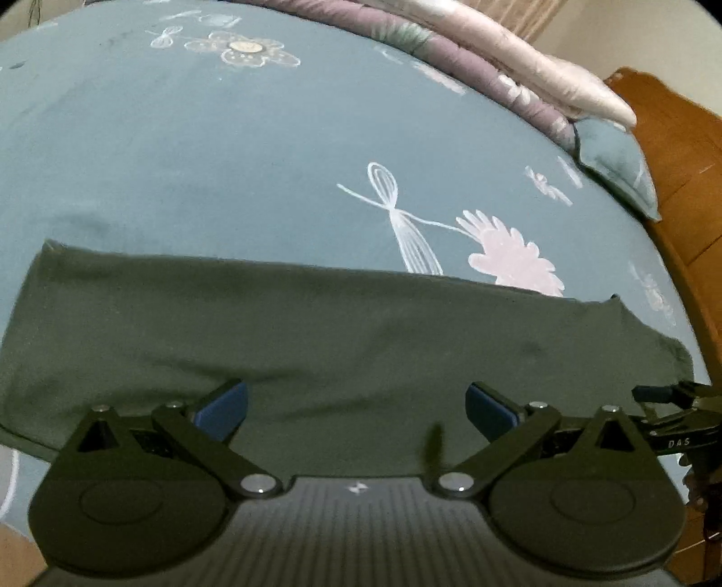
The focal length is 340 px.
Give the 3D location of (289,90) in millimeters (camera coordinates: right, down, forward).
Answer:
(-79, -252, 331)

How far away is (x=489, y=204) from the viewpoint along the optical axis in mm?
354

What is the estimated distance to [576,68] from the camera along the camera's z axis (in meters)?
0.825

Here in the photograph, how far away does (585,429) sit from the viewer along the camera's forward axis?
0.241ft

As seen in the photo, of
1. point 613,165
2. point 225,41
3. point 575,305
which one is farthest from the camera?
point 613,165

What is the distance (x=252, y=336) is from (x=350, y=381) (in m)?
0.054

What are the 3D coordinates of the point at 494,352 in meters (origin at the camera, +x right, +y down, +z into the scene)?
(0.092, 0.031, 0.212)

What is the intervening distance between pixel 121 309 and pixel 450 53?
95.8 centimetres

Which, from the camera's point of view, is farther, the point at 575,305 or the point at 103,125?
the point at 575,305

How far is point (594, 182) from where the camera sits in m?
0.775

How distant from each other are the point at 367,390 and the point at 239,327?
71mm

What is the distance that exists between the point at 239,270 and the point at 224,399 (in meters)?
0.084

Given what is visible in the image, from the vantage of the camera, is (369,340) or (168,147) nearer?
(369,340)

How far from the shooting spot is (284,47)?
0.428 meters

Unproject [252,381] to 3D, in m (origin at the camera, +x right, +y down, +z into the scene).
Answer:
(-0.048, 0.035, 0.149)

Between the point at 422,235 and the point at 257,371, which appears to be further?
the point at 422,235

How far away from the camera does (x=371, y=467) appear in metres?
0.148

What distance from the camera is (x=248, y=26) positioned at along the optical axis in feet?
1.495

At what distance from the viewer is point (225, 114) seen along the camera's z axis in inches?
10.22

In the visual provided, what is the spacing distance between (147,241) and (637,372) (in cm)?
50.1

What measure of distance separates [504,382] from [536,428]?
0.130 metres

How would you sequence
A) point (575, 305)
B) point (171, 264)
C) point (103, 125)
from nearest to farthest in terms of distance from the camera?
1. point (171, 264)
2. point (103, 125)
3. point (575, 305)

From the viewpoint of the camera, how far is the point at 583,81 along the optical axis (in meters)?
0.715
